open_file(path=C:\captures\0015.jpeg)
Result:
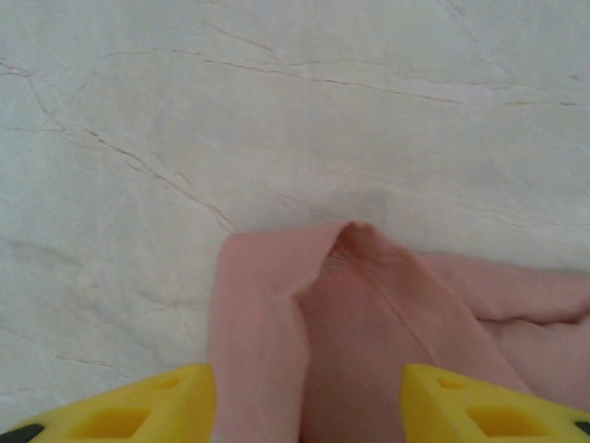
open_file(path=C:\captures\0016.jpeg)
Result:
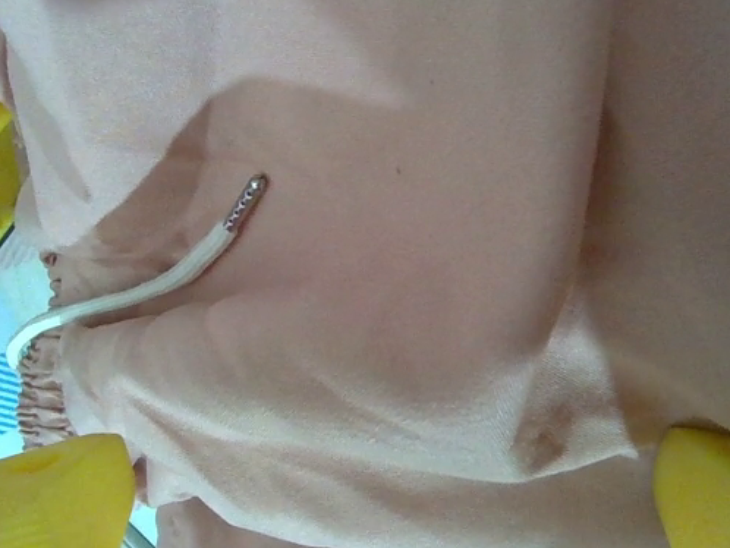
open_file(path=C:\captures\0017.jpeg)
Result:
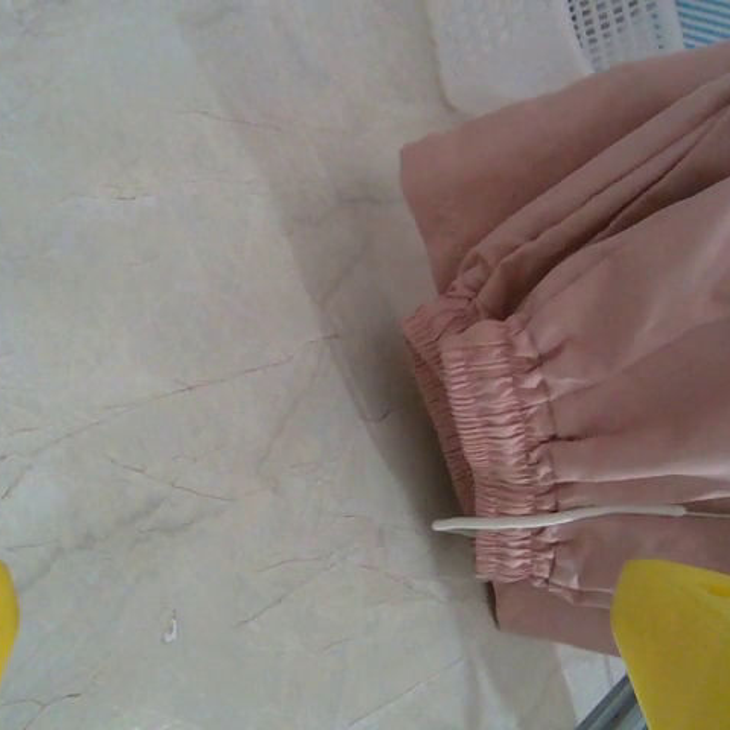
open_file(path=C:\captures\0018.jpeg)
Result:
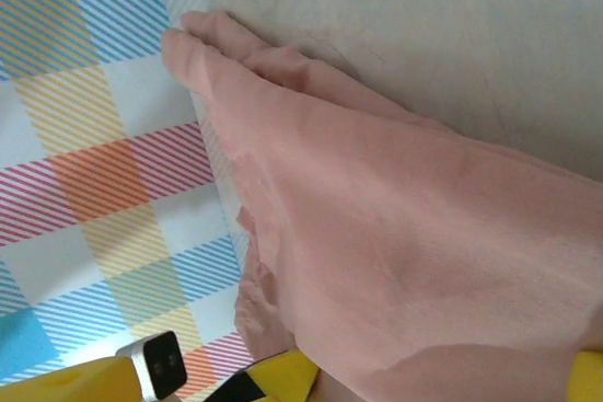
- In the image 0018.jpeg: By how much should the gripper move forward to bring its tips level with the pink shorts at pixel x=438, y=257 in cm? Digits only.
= 3.2
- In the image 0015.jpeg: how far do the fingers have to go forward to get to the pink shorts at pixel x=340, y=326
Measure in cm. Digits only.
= 4.5
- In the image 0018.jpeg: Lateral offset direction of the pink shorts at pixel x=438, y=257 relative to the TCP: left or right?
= right
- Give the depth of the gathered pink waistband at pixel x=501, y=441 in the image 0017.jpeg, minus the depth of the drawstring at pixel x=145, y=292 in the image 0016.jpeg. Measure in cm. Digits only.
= 12.1
